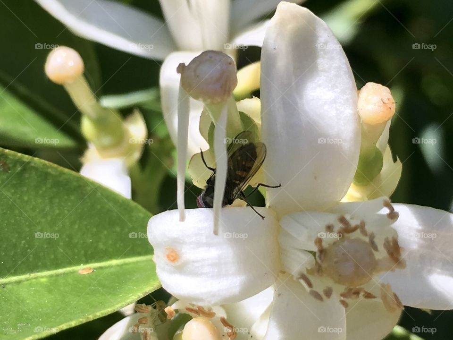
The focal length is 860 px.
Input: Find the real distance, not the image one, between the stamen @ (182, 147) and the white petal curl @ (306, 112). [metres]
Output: The real-world distance between the stamen @ (182, 147) and the white petal curl @ (306, 112) is approximately 0.011 m.
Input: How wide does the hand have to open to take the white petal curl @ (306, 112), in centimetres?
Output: To grasp the white petal curl @ (306, 112), the gripper must open about 0.7 cm.
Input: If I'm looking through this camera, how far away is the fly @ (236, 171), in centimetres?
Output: The range from the camera to the fly @ (236, 171) is 7.1 cm.
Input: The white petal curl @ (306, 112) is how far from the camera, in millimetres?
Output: The z-distance from the camera to the white petal curl @ (306, 112) is 68 mm.
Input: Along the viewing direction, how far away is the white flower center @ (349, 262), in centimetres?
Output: From where the picture was taken, the white flower center @ (349, 262) is about 6.7 cm away.
